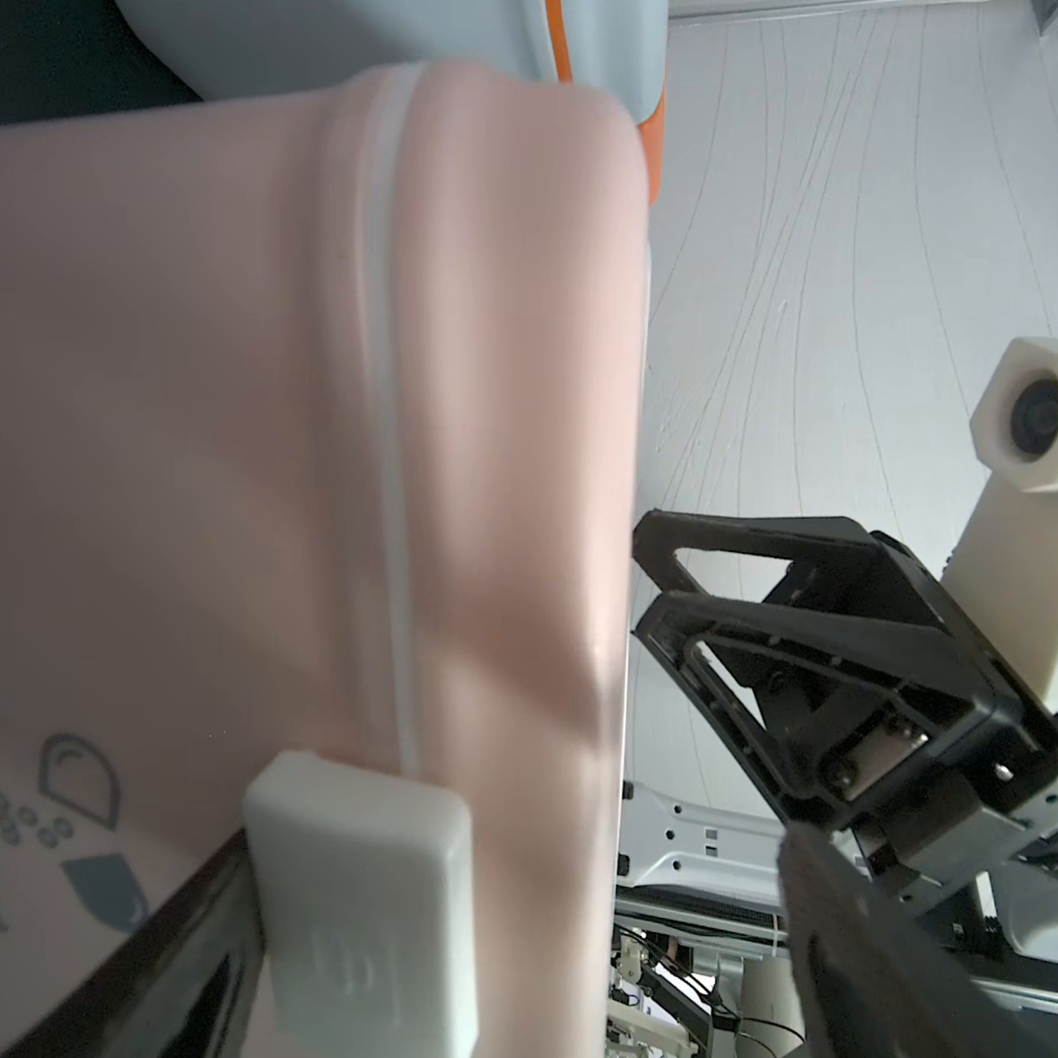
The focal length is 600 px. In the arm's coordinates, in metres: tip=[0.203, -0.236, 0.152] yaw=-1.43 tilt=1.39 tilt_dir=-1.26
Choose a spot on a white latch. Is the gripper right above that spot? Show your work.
White latch: at (361, 896)
Spot straight below the gripper: (86, 798)
Gap right in the image ~ -0.015 m (as if seen from straight overhead; perspective puts the point's pixel right of the landing spot)
Gap up in the image ~ 0.007 m (as if seen from straight overhead; perspective puts the point's pixel below the landing spot)
Image right, in the arm's axes = (cos(yaw), sin(yaw)) = (cos(-1.43), sin(-1.43)) = (0.140, -0.990)
Image up, in the arm's axes = (-sin(yaw), cos(yaw)) = (0.990, 0.140)
Move = gap right * image right + gap up * image up = -0.015 * (0.140, -0.990) + 0.007 * (0.990, 0.140) = (0.005, 0.016) m
Goal = tip + move = (0.203, -0.236) + (0.005, 0.016) = (0.208, -0.220) m
Distance to move = sqrt(0.005**2 + 0.016**2) = 0.017 m
Lined up (within 0.02 m)? 0.017 < 0.02, so yes
